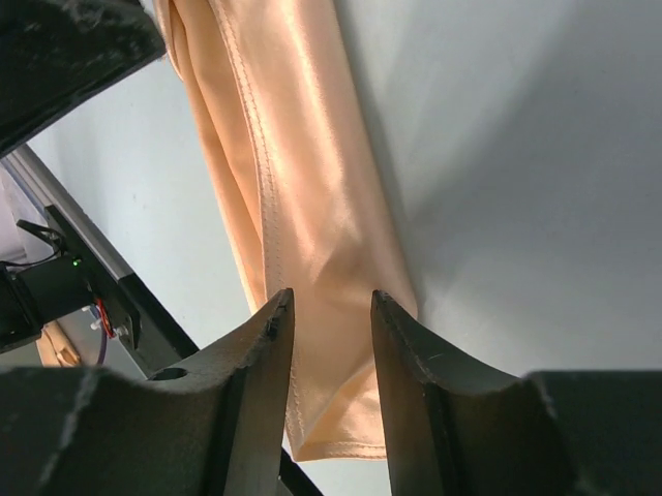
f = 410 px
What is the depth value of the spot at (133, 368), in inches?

19.5 in.

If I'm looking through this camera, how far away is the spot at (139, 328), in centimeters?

That's 41.8 cm.

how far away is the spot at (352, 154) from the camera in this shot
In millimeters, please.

About 150 mm from the camera.

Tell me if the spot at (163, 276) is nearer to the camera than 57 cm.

yes

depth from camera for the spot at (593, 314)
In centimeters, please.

Roughly 12.8 cm.

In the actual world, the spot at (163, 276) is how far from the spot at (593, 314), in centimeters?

About 30.9 cm, straight-line.

